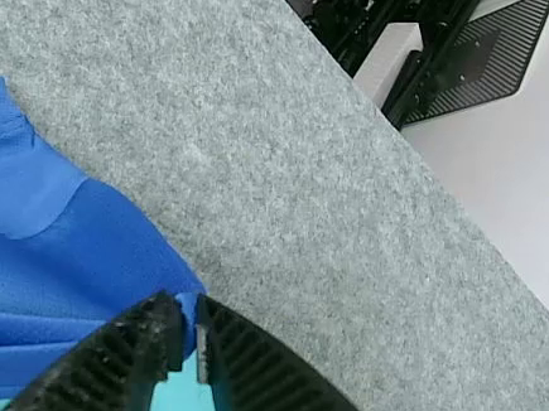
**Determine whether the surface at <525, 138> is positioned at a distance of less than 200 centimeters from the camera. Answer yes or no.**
Yes.

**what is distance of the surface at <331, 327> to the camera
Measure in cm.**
Estimated at 33.0 centimeters.

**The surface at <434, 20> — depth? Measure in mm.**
It's roughly 1274 millimeters from the lens.

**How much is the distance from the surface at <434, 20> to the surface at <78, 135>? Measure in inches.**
45.4 inches or so.

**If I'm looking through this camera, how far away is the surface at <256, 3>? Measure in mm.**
About 330 millimeters.

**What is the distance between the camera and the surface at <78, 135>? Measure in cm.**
26.4 centimeters from the camera.

